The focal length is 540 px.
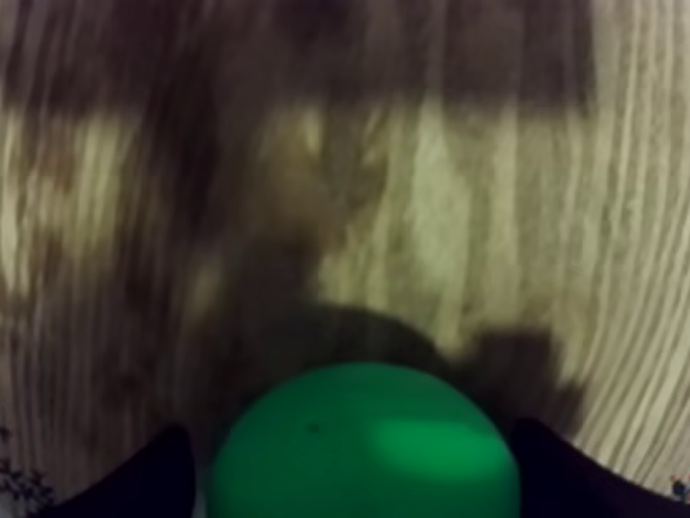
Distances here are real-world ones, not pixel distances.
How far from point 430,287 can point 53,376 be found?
0.367 ft

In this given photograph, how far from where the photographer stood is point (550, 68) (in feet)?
0.378

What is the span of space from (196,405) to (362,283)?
58 millimetres

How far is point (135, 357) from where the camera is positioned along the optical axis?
0.136m

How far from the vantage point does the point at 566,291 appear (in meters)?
0.131

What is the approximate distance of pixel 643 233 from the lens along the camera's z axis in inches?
4.98

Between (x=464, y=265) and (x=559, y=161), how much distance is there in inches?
1.39

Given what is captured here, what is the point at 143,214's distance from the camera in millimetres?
125

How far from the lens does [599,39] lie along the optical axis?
0.113 meters

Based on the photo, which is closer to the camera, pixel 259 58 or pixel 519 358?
pixel 259 58

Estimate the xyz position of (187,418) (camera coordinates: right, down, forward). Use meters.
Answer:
(-0.044, 0.045, 0.141)

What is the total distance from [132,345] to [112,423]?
2.9cm

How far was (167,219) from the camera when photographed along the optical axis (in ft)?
0.411

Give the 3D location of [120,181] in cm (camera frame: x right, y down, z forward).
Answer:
(-5.5, -1.9, 12.2)

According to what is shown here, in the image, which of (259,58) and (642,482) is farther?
(642,482)

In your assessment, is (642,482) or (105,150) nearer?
(105,150)

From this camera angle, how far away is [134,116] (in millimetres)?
118

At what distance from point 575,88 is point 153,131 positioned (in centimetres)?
10.2

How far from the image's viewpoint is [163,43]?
0.370 ft

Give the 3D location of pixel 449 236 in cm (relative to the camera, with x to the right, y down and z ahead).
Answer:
(2.5, -0.6, 12.8)

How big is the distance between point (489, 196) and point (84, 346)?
4.55 inches
